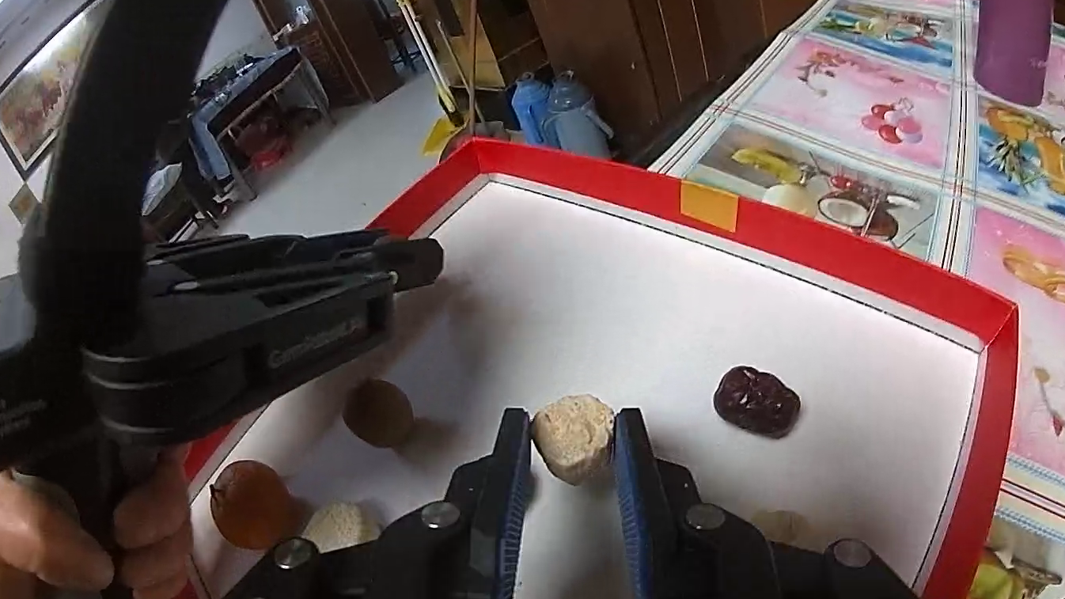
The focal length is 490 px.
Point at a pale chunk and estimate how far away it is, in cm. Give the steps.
Location: (574, 440)
Endpoints: (573, 396), (573, 484)
Size in the image = 484 - 396 = 88 px
Actual size ≈ 2.3 cm
Distance = focal length * actual size / size in the image = 490 * 2.3 / 88 = 12.8 cm
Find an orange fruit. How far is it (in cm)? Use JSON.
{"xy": [252, 503], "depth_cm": 13.7}
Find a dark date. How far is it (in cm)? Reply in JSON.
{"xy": [756, 400], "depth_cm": 13.3}
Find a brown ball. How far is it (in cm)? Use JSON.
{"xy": [378, 412], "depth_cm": 15.6}
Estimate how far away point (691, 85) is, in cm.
137.9
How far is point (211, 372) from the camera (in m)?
0.078
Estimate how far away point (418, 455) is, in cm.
16.4
